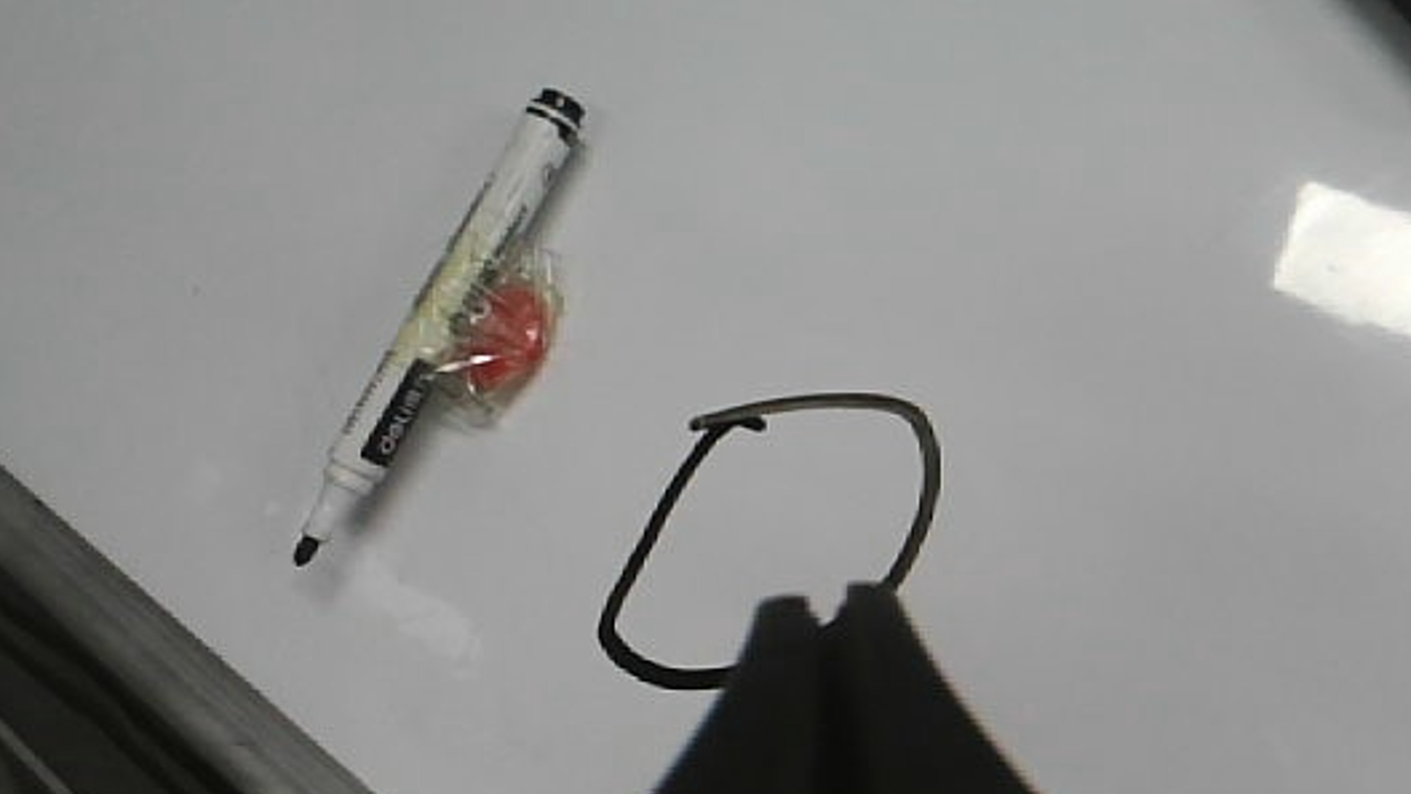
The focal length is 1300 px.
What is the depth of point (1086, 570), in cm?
31.2
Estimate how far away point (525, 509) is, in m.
0.348
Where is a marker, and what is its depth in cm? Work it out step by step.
Pixel: (509, 201)
Endpoints: (297, 565), (568, 98)
Size in pixels = √((568 − 297)² + (565 − 98)²) = 540 px
Real size ≈ 14.1 cm
Depth = focal length × real size / size in pixels = 1300 × 14.1 / 540 = 33.9 cm
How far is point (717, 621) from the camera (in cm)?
32.8
